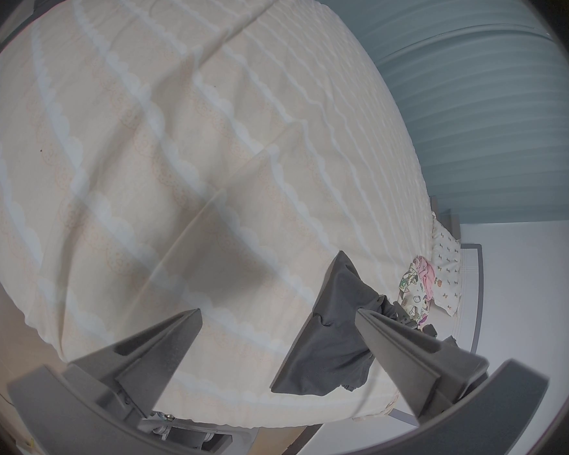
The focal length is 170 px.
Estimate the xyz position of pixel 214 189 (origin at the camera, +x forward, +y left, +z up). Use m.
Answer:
(0.147, 0.064, 0.035)

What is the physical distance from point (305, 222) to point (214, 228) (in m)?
0.116

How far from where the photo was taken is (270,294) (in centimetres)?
17.8

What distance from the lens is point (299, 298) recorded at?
20.5cm

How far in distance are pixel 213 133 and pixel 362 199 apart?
28.6cm

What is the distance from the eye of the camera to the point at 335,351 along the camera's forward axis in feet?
0.740

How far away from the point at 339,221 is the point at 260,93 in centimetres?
21.6

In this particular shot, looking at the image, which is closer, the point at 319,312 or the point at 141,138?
the point at 141,138

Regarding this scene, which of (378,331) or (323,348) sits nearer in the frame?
(378,331)

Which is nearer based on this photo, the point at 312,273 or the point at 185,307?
the point at 185,307

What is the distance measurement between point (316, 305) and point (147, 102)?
0.304 metres

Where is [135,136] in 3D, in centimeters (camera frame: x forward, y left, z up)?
(9.7, 12.0, 7.6)

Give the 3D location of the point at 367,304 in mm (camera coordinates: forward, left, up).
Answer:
(279, -157, -143)

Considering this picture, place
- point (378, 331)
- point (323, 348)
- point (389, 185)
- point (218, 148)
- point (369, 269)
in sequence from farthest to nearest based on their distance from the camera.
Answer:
1. point (389, 185)
2. point (369, 269)
3. point (323, 348)
4. point (218, 148)
5. point (378, 331)

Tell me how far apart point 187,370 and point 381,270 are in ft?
1.366

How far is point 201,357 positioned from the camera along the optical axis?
123mm

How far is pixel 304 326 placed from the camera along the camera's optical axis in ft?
0.684

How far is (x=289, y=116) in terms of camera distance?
20.8cm

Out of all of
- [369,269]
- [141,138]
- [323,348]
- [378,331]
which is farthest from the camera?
[369,269]

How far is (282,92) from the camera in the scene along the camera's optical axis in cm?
20.4

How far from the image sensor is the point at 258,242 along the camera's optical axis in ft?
0.567

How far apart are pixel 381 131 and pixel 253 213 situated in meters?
0.539

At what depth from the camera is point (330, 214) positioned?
0.818 ft
